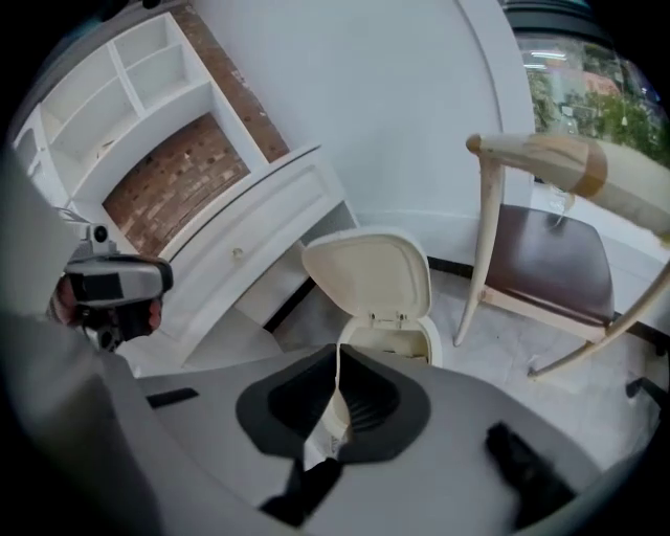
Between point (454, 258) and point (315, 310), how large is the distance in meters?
0.852

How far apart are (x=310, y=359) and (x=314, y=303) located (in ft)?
3.279

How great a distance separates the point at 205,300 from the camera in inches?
9.83

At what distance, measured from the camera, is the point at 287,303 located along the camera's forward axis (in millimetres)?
1055

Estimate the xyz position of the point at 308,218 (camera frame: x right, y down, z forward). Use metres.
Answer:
(-0.072, -0.112, 0.357)

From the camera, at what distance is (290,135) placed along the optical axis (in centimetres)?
77.0

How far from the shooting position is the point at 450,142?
360mm

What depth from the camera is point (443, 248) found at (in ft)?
2.206

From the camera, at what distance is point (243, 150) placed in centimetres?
57.1

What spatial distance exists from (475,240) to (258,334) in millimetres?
1195

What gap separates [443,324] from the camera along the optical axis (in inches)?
23.54

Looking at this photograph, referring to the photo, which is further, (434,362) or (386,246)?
(434,362)

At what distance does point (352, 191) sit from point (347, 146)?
0.245 metres

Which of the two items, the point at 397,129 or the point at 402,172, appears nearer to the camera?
the point at 397,129

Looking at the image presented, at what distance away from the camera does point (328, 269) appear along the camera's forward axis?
0.833ft

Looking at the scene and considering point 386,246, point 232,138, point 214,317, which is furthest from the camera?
point 232,138

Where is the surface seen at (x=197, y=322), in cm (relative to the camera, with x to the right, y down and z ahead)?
(-28.3, 11.4, 24.3)
